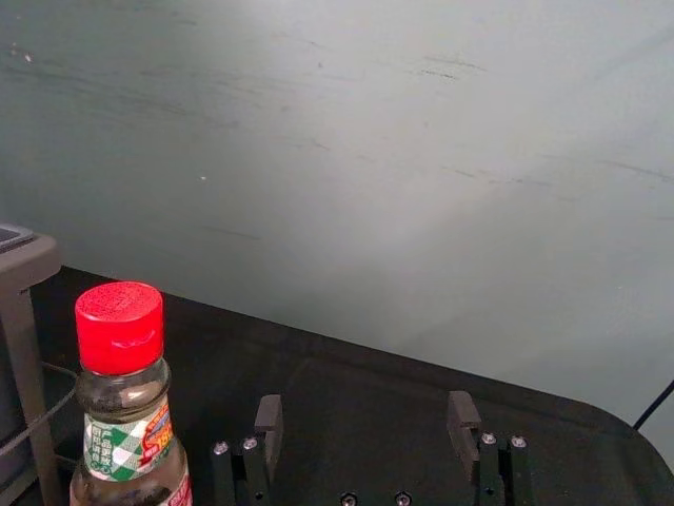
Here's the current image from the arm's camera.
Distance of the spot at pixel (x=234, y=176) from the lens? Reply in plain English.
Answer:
Along the camera's viewing axis, the spot at pixel (x=234, y=176) is 0.71 metres out.
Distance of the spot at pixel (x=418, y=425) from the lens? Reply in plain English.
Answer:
Along the camera's viewing axis, the spot at pixel (x=418, y=425) is 0.34 metres out.
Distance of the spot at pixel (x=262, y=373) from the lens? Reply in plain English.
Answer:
Along the camera's viewing axis, the spot at pixel (x=262, y=373) is 0.36 metres out.
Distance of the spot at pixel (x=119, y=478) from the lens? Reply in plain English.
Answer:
Along the camera's viewing axis, the spot at pixel (x=119, y=478) is 0.17 metres out.
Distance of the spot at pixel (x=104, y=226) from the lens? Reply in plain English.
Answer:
Along the camera's viewing axis, the spot at pixel (x=104, y=226) is 0.80 metres out.
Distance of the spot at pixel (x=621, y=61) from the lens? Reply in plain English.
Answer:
Along the camera's viewing axis, the spot at pixel (x=621, y=61) is 0.54 metres out.
